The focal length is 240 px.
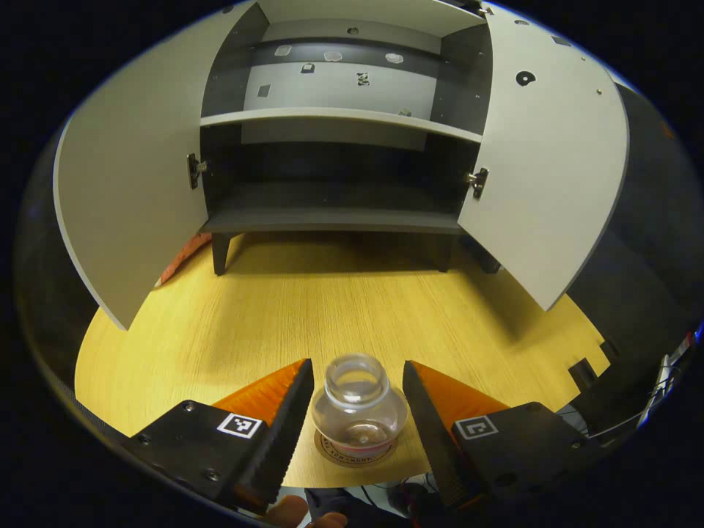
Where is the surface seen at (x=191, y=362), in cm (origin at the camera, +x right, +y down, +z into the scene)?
(-21.2, 14.3, 22.7)

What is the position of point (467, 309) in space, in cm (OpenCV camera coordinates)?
(18.9, 8.5, 34.5)

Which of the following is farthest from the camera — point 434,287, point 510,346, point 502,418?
point 434,287

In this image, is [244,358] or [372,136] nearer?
[244,358]

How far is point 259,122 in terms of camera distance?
1.367 ft

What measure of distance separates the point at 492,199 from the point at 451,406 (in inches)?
12.12

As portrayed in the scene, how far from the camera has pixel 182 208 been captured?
8.89 inches

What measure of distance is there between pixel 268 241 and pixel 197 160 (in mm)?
255

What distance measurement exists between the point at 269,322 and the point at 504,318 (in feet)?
1.229

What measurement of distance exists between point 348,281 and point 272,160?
0.368 metres

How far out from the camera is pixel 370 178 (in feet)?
1.740

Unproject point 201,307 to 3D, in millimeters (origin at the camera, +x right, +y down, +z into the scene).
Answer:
(-237, 76, 307)

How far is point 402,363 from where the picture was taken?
26.2 centimetres

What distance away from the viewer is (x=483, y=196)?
0.295m

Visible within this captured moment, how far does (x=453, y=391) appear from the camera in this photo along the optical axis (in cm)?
9.7

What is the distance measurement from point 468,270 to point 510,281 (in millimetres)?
103

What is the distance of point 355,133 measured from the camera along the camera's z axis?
467mm

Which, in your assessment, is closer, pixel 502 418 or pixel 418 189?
pixel 502 418

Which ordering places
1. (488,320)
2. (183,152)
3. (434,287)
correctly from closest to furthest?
(183,152), (488,320), (434,287)

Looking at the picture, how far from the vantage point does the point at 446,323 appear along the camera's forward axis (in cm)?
32.0

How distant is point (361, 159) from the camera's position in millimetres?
508

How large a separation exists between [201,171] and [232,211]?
0.315ft
